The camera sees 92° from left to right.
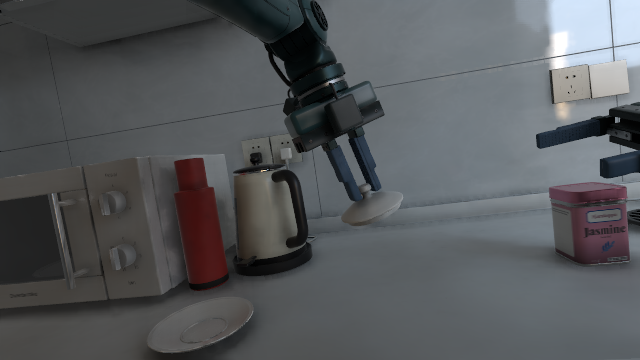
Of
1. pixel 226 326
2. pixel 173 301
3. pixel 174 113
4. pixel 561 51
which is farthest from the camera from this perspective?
pixel 174 113

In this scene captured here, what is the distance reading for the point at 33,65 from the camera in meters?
1.01

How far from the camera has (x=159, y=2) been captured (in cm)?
79.5

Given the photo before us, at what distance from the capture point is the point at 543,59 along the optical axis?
0.81 meters

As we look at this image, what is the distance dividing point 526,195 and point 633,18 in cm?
50.3

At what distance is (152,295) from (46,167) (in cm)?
80.7

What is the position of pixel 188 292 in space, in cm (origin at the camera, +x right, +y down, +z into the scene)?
(-25.4, 21.7, 60.1)

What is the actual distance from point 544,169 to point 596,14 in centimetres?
40.4

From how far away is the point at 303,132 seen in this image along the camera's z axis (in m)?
0.36

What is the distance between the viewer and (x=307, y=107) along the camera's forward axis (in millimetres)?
357

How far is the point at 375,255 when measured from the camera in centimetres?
65.9

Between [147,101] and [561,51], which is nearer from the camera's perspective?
[561,51]

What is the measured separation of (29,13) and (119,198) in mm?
610

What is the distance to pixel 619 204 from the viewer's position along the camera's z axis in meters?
0.46

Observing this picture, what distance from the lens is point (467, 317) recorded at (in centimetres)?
38.6

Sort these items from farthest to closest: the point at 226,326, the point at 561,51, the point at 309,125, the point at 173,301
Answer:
the point at 561,51 → the point at 173,301 → the point at 226,326 → the point at 309,125

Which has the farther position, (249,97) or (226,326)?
(249,97)

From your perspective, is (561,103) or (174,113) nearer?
(561,103)

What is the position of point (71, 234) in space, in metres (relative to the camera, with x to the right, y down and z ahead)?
(-0.462, 0.101, 0.578)

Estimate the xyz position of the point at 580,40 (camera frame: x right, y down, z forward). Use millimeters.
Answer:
(666, -357, 796)

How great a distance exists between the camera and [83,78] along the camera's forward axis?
3.247 ft

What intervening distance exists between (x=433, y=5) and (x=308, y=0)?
641mm

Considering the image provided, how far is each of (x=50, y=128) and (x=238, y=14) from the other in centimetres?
111.2
